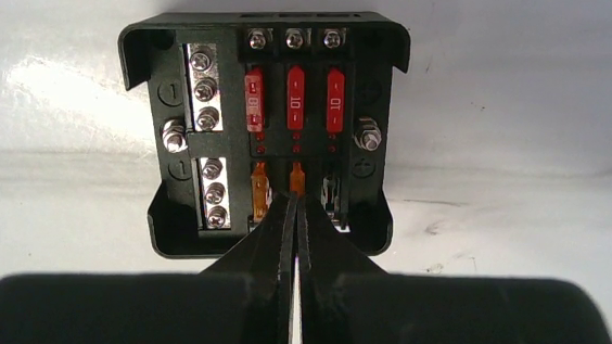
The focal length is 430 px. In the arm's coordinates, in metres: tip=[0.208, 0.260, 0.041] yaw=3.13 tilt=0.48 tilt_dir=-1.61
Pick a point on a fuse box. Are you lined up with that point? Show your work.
Fuse box: pixel (269, 103)
Where the gripper would land: (290, 163)
Offset right in the image ≈ -0.005 m
Offset up in the image ≈ 0.035 m
Image right, in the arm's axes = (cos(yaw), sin(yaw)) = (cos(3.13), sin(3.13)) = (-1.000, 0.012)
Image up, in the arm's axes = (-sin(yaw), cos(yaw)) = (-0.012, -1.000)
Move = offset right · image right + offset up · image up = -0.005 · (-1.000, 0.012) + 0.035 · (-0.012, -1.000) = (0.005, -0.035) m
New position = tip + move = (0.208, 0.260) + (0.005, -0.035) = (0.213, 0.225) m
Length of the move = √(0.005² + (-0.035)²) = 0.035 m
Lined up (within 0.02 m)? 0.035 ≥ 0.02, so no
